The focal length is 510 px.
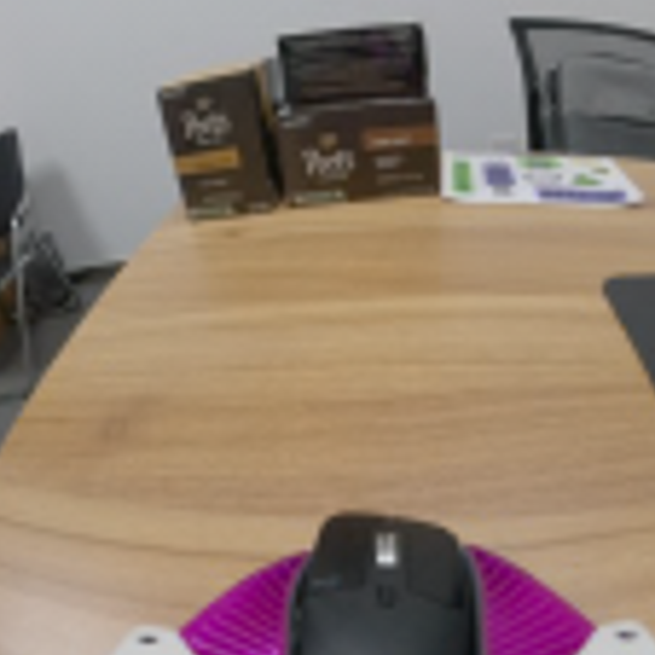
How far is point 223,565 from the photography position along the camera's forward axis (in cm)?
20.6

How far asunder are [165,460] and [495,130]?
1596 mm

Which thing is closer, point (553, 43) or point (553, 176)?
point (553, 176)

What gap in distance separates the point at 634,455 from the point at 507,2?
1563mm

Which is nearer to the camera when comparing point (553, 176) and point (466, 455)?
point (466, 455)

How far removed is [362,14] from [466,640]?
1.67 metres

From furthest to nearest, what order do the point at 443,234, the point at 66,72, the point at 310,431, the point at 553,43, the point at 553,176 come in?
1. the point at 66,72
2. the point at 553,43
3. the point at 553,176
4. the point at 443,234
5. the point at 310,431

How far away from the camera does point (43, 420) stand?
30.6 centimetres

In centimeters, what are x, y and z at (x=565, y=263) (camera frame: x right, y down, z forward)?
(17.5, -5.1, 34.8)

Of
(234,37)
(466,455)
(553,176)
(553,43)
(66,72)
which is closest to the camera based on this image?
(466,455)

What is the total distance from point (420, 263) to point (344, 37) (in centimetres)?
21.7

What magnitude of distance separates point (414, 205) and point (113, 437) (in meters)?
0.33

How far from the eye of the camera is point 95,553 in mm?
219

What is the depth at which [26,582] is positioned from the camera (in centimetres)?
20.6

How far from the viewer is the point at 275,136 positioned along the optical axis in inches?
18.33

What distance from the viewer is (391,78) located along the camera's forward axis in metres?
0.41

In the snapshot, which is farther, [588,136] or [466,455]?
[588,136]

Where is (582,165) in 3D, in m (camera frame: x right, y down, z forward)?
(0.280, -0.190, 0.501)

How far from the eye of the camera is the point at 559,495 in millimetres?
203

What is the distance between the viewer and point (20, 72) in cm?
159.7

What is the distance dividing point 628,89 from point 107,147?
1.77 m

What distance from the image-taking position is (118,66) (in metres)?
1.58

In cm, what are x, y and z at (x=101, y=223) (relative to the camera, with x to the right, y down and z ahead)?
(-96.9, -45.2, 197.6)
